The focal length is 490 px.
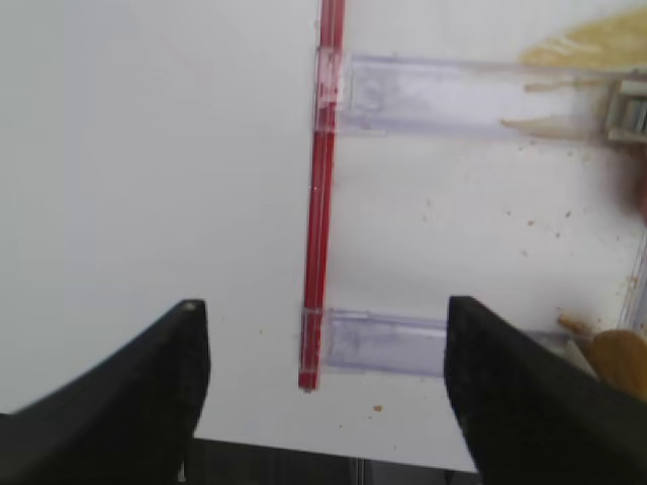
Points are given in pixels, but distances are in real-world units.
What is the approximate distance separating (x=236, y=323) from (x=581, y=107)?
208mm

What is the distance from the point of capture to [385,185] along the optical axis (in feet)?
0.814

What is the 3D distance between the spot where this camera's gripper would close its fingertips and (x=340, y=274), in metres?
0.144

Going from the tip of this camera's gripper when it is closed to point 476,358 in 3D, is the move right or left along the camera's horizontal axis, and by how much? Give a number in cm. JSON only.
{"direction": "right", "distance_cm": 2.9}

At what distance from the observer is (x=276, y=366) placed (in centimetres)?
28.8

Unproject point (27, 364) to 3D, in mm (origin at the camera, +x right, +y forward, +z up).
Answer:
(-180, 303, -88)

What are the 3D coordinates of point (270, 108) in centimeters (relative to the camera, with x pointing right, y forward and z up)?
(-2.6, 24.1, 5.4)

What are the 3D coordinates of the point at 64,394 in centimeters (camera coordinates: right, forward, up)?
(-4.0, 7.7, -2.7)

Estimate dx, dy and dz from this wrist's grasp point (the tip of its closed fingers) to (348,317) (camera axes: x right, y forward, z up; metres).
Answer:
(0.012, 0.152, -0.027)

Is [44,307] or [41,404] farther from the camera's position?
[44,307]

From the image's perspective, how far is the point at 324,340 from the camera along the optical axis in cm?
27.9

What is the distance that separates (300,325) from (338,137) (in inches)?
4.23

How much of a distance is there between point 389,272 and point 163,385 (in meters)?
0.183

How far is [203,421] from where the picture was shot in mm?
305

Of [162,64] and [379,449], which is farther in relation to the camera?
[379,449]

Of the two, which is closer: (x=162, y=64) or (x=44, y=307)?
(x=162, y=64)

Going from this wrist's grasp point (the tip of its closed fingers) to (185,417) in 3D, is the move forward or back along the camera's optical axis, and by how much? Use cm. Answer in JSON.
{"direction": "back", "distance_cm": 1.8}

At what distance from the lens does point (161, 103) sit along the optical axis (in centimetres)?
24.5

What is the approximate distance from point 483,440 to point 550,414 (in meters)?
0.032

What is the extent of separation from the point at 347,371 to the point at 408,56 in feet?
0.569

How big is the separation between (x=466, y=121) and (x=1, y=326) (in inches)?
11.33

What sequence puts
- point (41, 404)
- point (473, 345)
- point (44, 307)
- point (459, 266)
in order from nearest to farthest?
point (41, 404)
point (473, 345)
point (459, 266)
point (44, 307)

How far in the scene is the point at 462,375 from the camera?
4.25 inches

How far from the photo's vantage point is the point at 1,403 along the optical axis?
314mm

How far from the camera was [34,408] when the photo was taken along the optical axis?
0.072m

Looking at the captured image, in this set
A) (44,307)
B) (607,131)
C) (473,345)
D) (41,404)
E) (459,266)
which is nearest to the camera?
(41,404)

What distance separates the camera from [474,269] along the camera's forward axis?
0.845ft
